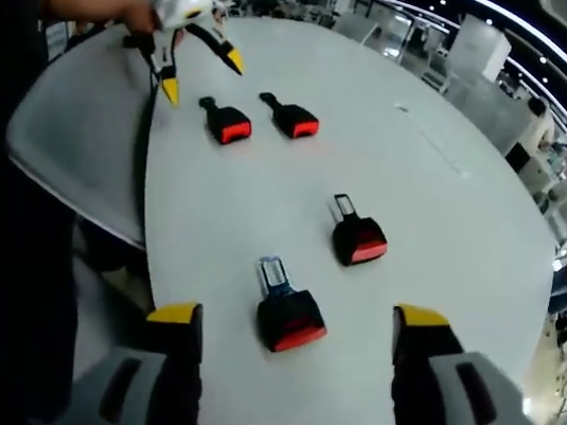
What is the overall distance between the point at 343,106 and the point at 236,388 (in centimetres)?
50.3

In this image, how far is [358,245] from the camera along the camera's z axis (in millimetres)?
210

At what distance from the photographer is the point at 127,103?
0.284 m

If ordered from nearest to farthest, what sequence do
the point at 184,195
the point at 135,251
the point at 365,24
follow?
the point at 135,251, the point at 184,195, the point at 365,24

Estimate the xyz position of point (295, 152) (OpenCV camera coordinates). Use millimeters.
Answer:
(17, -87, 314)

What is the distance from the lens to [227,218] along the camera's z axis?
0.236 meters

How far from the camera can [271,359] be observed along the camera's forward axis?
0.164 metres

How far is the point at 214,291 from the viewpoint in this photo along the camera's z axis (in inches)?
7.49

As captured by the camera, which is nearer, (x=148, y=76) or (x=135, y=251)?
(x=135, y=251)

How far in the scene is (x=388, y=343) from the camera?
18.3 centimetres

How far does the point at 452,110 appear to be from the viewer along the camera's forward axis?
0.697 metres

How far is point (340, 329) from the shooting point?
18.8cm

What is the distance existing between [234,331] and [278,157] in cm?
22.3

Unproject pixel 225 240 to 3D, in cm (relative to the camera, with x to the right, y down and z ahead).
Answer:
(-5.9, 2.8, 22.2)

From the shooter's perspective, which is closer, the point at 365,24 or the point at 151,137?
the point at 151,137

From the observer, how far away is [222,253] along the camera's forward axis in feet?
0.699

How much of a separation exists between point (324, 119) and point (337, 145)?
3.04 inches

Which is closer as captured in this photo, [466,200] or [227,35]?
[466,200]

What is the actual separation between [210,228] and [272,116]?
234mm

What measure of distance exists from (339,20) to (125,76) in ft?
6.033

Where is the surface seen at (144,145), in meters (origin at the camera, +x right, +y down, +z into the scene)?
(-0.236, -0.112, 0.317)

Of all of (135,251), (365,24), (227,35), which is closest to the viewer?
(135,251)

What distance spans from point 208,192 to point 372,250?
192mm
